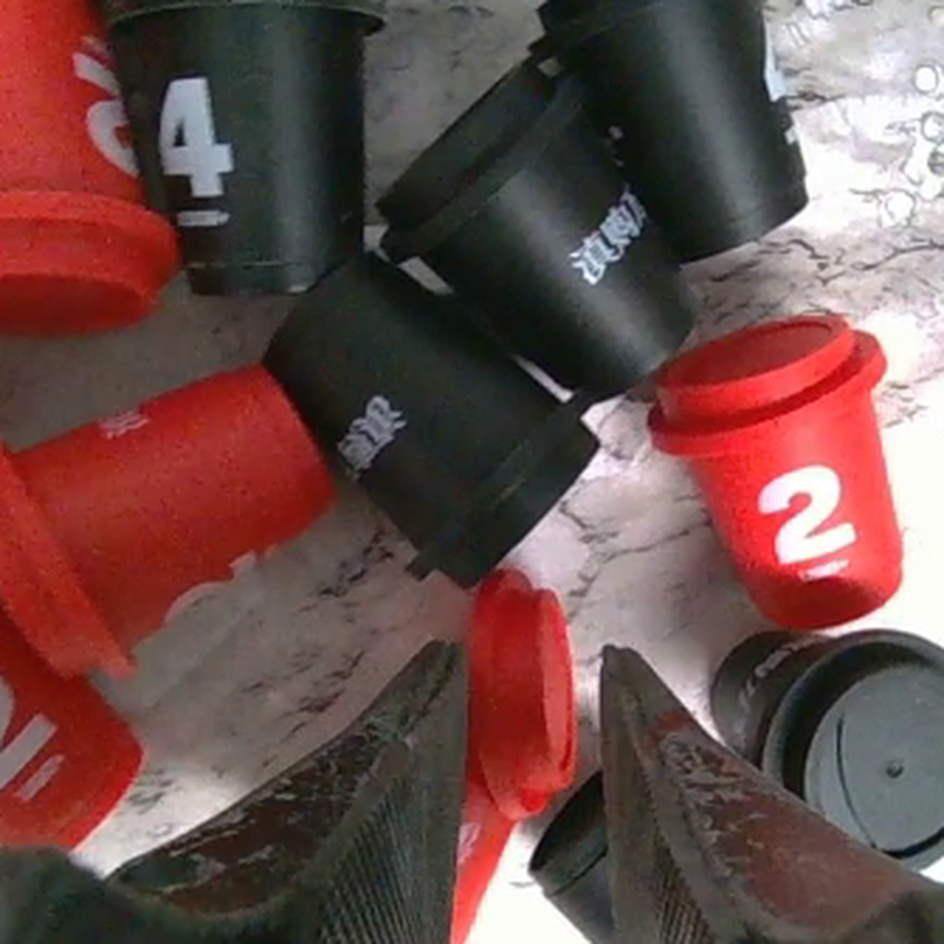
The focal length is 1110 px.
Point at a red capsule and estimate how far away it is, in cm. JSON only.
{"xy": [522, 694], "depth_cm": 14.5}
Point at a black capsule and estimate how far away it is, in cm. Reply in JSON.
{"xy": [874, 745], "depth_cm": 15.3}
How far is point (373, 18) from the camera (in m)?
0.146
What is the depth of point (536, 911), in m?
0.188
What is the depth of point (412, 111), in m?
0.171
